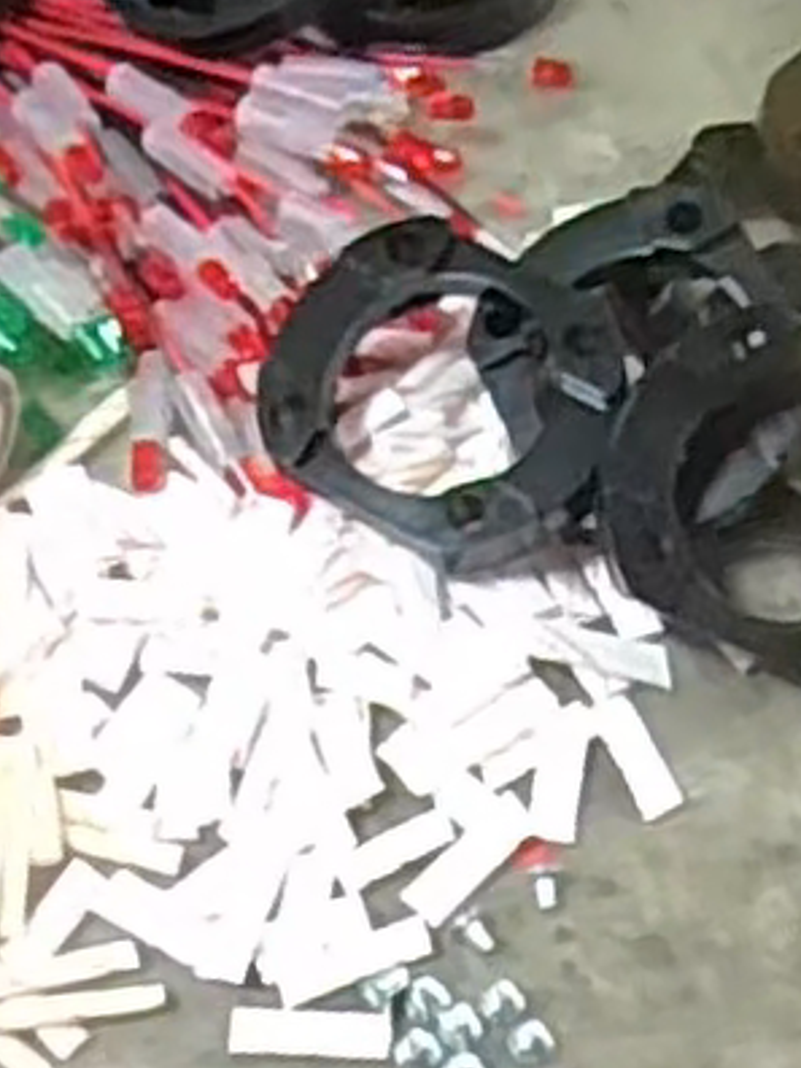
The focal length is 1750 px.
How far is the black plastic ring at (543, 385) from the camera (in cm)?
28.6
